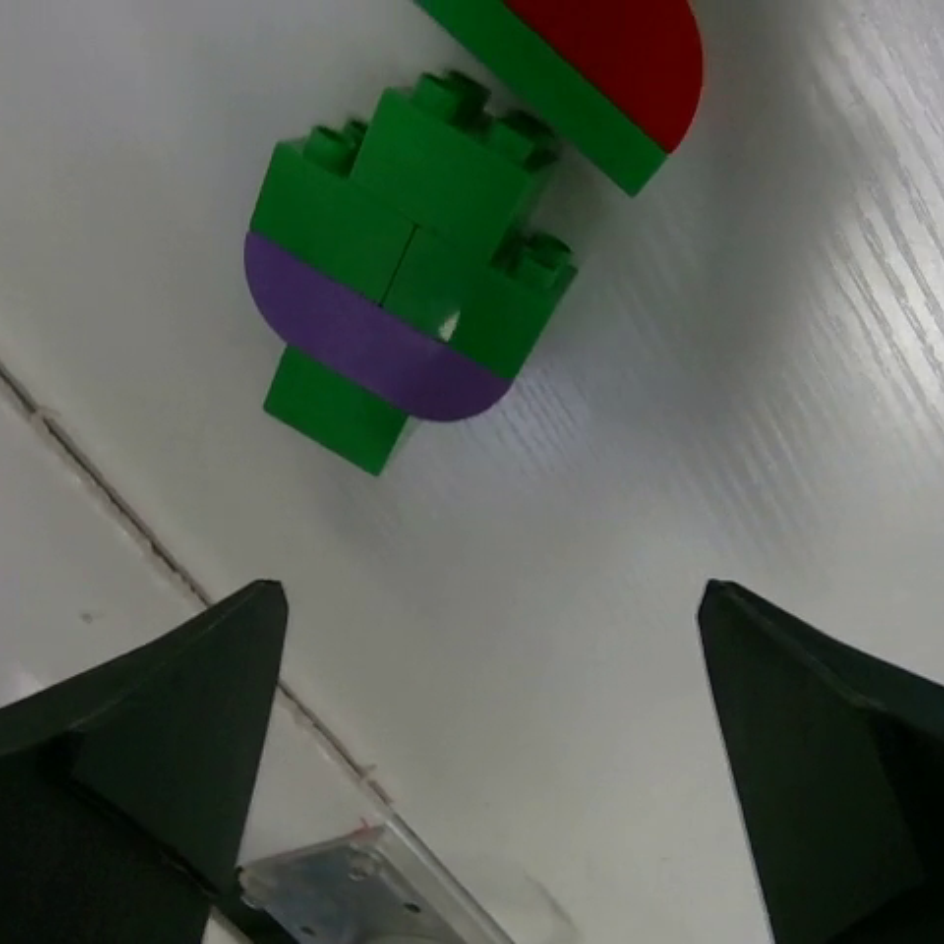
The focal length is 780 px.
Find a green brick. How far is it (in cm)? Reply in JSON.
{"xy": [463, 172], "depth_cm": 14.2}
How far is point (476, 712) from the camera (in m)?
0.250
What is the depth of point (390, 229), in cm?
15.0
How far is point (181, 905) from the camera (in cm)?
9.8
